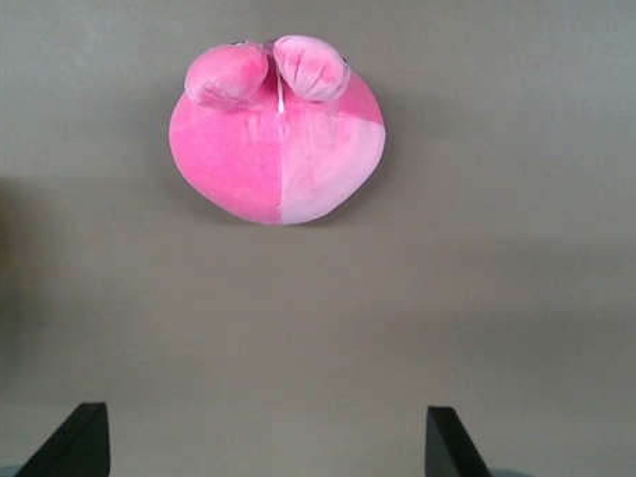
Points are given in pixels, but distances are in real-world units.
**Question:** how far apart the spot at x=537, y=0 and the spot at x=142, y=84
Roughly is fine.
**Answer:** ~39 cm

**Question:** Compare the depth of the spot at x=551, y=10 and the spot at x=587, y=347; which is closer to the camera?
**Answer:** the spot at x=551, y=10

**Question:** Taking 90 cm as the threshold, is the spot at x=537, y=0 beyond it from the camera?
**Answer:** no

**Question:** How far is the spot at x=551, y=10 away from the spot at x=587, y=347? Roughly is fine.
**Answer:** ~35 cm

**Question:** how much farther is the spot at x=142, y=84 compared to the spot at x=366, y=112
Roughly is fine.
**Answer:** ~8 cm

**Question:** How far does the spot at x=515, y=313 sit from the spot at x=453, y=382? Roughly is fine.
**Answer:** ~10 cm

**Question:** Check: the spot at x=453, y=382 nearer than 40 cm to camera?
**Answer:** no

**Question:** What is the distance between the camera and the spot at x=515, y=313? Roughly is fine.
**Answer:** ~58 cm

